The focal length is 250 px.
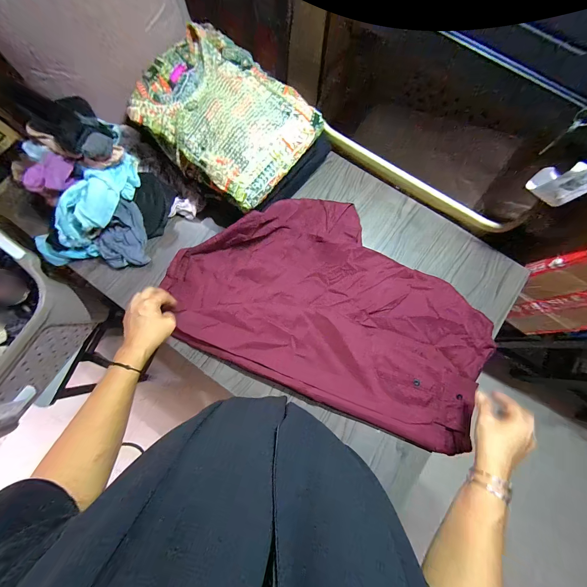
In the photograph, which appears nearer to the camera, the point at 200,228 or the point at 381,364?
the point at 381,364

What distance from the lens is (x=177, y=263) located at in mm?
541

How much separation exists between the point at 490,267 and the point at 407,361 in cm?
29.2

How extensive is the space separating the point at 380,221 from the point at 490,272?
271 millimetres

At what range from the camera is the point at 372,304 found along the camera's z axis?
0.528 metres

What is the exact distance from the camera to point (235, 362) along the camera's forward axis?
499 mm

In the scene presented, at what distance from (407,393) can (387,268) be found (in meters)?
0.257

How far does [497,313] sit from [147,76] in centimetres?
84.1

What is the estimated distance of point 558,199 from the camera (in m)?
0.396

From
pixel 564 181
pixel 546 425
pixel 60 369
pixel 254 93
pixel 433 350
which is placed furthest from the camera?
pixel 546 425

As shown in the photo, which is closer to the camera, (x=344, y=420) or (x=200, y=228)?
(x=344, y=420)

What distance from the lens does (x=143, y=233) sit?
550 millimetres

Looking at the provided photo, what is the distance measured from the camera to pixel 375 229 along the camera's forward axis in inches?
22.86

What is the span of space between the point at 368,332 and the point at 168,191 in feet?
1.741

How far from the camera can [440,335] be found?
0.522 m

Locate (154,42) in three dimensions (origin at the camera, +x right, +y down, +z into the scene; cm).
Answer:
(-25.5, -46.0, 45.8)

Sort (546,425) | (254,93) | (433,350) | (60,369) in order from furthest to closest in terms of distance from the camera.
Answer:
(546,425) → (60,369) → (433,350) → (254,93)

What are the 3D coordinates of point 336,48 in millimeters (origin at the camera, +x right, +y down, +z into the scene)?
(102, -578, 588)

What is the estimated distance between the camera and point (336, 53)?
59.3 cm

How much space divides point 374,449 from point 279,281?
0.387 m

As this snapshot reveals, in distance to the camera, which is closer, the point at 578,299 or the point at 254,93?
the point at 254,93

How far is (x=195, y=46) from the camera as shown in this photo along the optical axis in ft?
1.533

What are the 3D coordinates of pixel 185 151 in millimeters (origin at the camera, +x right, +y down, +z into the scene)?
(-193, -254, 447)
